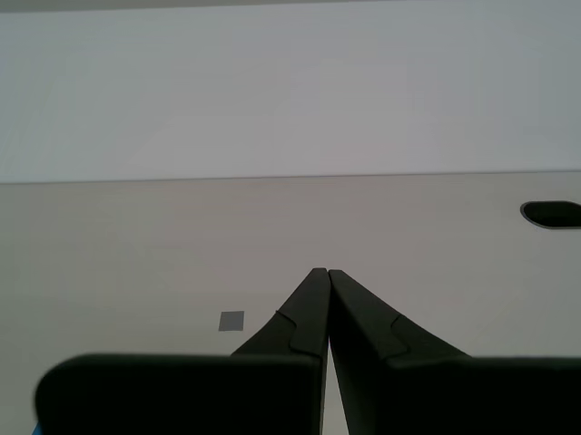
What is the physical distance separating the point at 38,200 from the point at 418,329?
63.0 centimetres

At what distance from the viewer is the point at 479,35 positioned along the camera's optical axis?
43.3 cm

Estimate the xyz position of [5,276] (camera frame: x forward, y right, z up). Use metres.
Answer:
(0.422, -0.354, -0.071)

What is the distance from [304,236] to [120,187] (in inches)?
12.36

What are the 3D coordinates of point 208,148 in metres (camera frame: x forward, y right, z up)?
(0.524, -0.132, 0.106)

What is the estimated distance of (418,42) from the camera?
17.21 inches

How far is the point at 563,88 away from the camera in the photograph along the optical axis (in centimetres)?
47.3

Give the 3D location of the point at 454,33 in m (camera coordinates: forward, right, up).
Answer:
(0.431, 0.196, 0.232)

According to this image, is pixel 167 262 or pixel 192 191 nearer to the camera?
pixel 167 262

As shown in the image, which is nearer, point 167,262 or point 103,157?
point 167,262

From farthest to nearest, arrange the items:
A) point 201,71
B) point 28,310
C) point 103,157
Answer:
1. point 103,157
2. point 201,71
3. point 28,310

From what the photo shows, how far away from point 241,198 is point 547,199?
1.472 ft

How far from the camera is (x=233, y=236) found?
1.524 ft

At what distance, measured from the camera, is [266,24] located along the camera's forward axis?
0.423 metres

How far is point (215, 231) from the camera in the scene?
1.552 ft

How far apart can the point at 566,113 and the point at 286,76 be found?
1.316 ft

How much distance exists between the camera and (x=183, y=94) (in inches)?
18.69

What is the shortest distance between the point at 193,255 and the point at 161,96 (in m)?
0.223

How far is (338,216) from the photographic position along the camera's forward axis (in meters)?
0.489

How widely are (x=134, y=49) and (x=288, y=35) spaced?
0.639 ft

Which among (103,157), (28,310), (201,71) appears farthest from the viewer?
(103,157)

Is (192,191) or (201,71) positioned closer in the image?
(201,71)

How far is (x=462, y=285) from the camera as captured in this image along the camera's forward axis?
39.7cm
